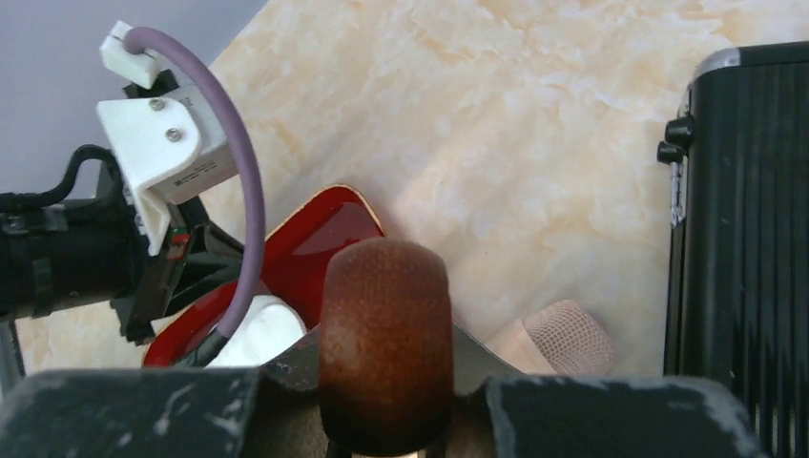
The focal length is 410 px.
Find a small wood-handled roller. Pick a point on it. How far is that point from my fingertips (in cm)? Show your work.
Where the fingertips would meet: at (393, 288), depth ≈ 14.9 cm
Small wood-handled roller: at (385, 315), depth ≈ 6.2 cm
Forward = object depth - fingertip depth = 6.2 - 14.9 = -8.7 cm
Right of the fingertips ≈ 0.1 cm
Down from the fingertips ≈ -0.8 cm
Straight-line distance = √(forward² + right² + down²) = √((-8.7)² + 0.1² + (-0.8)²) = 8.7 cm
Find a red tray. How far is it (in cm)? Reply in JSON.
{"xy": [335, 221], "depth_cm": 31.5}
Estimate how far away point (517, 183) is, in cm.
27.2
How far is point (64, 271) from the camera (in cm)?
19.5
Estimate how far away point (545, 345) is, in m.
0.221
